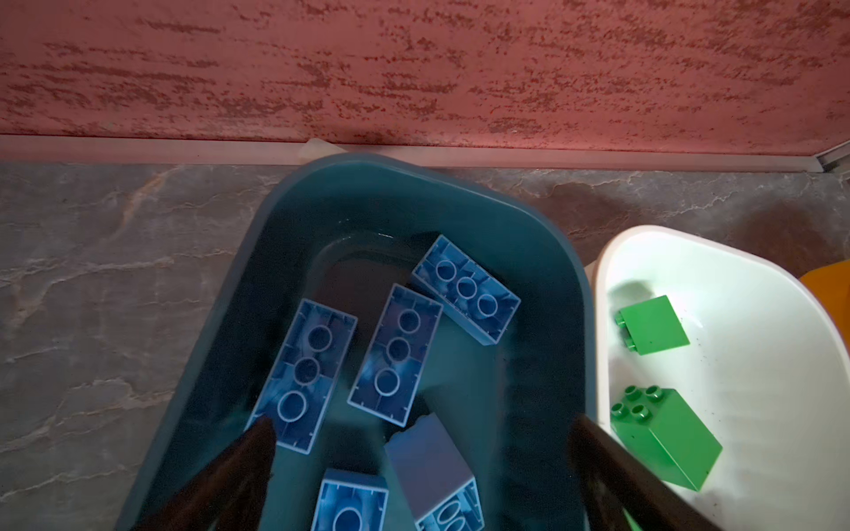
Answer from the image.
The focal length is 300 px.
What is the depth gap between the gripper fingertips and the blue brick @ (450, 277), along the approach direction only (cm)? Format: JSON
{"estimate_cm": 10.1}
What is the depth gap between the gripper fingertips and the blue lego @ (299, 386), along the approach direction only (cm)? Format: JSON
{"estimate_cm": 4.8}
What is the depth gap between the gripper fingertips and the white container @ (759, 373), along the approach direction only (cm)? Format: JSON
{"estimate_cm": 8.5}
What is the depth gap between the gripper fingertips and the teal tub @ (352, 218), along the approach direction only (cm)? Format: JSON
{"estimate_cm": 11.5}
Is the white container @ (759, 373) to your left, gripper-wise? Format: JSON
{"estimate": false}
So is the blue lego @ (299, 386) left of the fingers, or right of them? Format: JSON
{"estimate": "left"}
